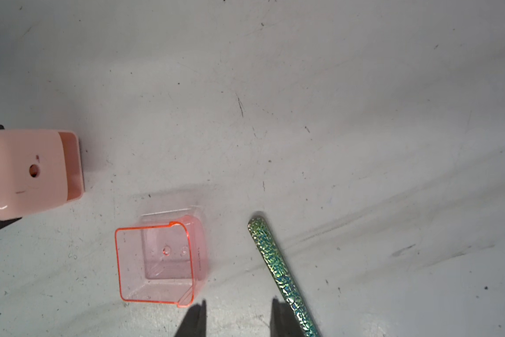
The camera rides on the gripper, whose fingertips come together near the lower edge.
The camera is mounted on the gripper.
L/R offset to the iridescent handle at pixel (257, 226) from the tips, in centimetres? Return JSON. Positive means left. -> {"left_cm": -1.3}
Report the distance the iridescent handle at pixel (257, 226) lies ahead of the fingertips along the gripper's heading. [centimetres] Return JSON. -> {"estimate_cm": 11.2}
